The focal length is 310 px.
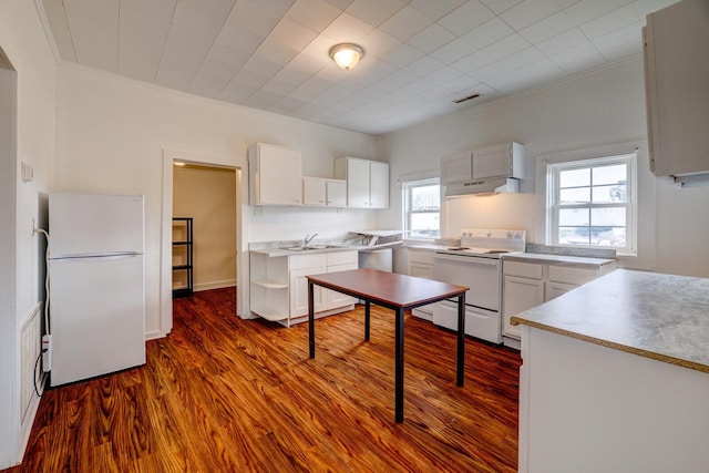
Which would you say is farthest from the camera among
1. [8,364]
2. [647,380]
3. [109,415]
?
[109,415]

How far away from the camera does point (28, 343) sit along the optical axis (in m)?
1.97

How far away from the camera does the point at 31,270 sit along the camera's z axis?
6.85 feet

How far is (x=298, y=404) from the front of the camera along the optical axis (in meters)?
2.16

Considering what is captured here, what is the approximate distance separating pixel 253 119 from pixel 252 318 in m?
2.61

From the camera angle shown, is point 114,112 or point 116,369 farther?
point 114,112

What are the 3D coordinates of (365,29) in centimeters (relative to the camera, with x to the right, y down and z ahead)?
(8, -158, 235)

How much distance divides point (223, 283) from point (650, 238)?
6.30 meters

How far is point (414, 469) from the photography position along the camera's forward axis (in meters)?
1.61

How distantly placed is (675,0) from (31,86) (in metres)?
4.36

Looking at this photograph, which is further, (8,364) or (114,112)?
(114,112)

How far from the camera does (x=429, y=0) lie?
2.04 metres

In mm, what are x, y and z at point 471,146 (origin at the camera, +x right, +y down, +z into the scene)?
(1530, -1174, 4023)

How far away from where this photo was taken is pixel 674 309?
1.27 m

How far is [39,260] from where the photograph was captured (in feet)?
7.75

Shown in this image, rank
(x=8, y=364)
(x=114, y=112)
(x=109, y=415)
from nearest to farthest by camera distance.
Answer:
(x=8, y=364)
(x=109, y=415)
(x=114, y=112)

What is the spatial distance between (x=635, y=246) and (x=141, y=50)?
474cm

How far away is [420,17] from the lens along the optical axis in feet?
7.26

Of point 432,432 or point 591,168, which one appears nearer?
point 432,432

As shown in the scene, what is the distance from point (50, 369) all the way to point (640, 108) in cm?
532

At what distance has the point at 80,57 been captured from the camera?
275cm

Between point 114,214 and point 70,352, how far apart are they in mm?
1131

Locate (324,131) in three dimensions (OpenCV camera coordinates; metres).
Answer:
(-0.47, -1.62, 4.75)
